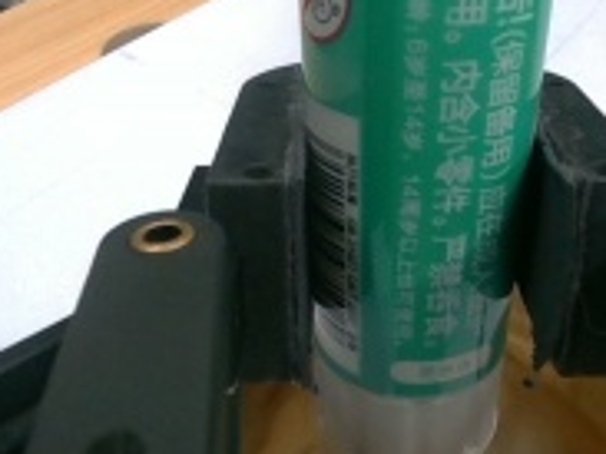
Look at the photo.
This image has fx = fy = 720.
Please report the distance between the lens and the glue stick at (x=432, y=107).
Around 3.1in
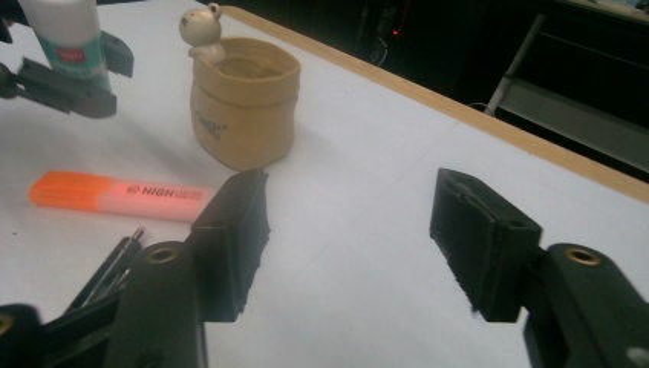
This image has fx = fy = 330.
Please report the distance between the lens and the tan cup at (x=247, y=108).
Around 8.7in
